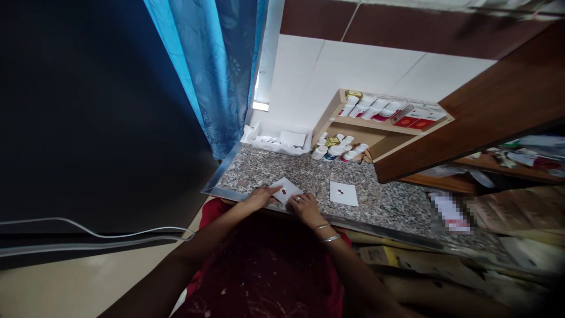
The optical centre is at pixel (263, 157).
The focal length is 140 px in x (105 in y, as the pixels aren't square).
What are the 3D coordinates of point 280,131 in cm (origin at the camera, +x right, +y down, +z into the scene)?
(8.3, -16.4, 66.9)

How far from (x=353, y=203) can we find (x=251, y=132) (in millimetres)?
527

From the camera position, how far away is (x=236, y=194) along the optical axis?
47.6 centimetres

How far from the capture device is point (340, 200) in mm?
487

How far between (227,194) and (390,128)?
61.4cm

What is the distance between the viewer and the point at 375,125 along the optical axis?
1.517ft

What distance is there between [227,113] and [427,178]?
0.847m

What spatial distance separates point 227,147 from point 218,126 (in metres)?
0.184

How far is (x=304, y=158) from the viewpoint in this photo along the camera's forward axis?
613 mm

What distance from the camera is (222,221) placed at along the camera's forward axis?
0.350m

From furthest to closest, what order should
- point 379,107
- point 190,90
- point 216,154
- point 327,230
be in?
point 216,154, point 190,90, point 379,107, point 327,230

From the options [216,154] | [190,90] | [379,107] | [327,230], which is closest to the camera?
[327,230]

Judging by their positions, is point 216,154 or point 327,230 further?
point 216,154

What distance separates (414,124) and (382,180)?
0.929 ft

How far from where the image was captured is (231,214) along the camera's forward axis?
0.366m

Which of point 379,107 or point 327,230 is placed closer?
point 327,230

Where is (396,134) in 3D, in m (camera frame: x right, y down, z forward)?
(0.539, -0.122, 0.565)

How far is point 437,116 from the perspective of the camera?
0.388 m

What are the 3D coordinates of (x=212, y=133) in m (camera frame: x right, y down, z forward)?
(-0.241, -0.153, 0.664)

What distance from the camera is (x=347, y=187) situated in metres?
0.524

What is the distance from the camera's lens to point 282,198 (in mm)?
468

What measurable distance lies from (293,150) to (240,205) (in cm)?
35.3
